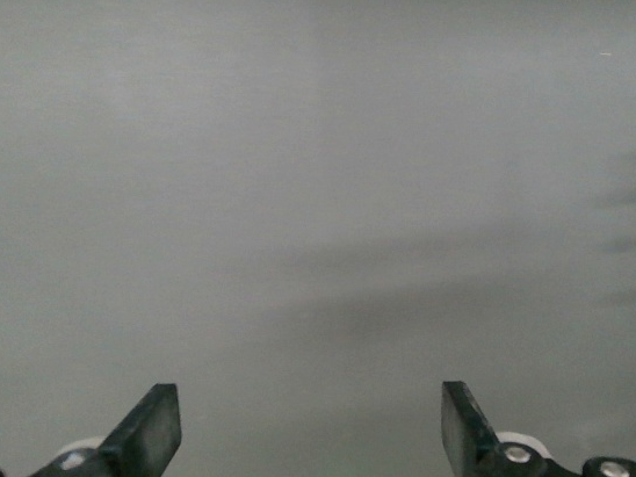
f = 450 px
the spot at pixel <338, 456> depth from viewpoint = 0.605 m
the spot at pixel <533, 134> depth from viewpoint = 0.552 m
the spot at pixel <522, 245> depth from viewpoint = 0.580 m
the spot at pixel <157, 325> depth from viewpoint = 0.538 m
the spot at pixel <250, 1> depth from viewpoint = 0.483 m
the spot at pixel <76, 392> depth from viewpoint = 0.541 m
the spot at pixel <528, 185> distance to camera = 0.565 m
